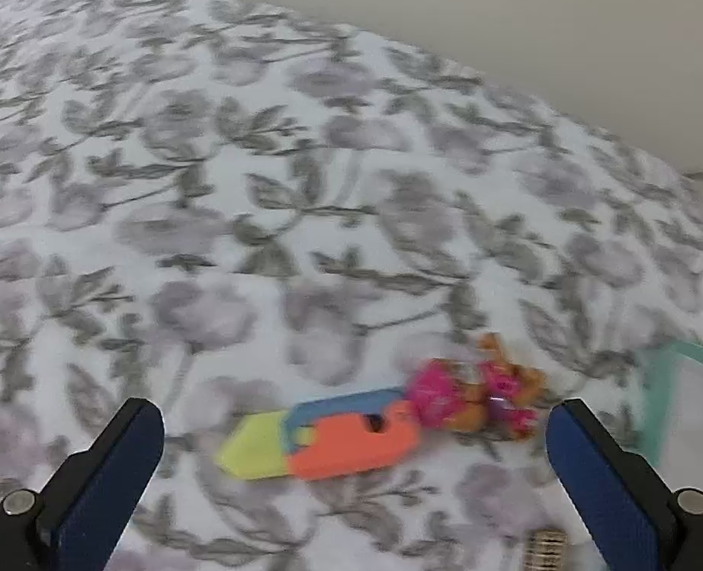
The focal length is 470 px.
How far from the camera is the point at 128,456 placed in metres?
0.089

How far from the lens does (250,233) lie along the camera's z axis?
30.7cm

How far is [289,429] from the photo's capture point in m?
0.238

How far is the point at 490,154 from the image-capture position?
0.363 meters

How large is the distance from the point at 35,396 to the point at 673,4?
58.2cm

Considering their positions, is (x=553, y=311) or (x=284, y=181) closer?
(x=553, y=311)

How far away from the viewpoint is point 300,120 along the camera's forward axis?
364 millimetres

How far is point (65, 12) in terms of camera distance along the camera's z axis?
44.1 cm

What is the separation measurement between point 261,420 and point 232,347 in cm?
5.1

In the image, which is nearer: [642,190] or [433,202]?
[433,202]

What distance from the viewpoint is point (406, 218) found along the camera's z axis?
12.72 inches

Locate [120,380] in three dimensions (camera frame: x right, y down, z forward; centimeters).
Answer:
(-14.0, 5.8, 25.5)

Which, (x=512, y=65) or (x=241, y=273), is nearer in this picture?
(x=241, y=273)

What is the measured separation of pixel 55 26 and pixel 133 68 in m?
0.189

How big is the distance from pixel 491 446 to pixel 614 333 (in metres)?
0.127

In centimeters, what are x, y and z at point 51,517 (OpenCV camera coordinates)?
(-5.2, 4.1, 6.2)

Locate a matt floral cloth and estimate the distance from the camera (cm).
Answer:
(126, 220), 30.5 cm

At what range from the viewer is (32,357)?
253mm
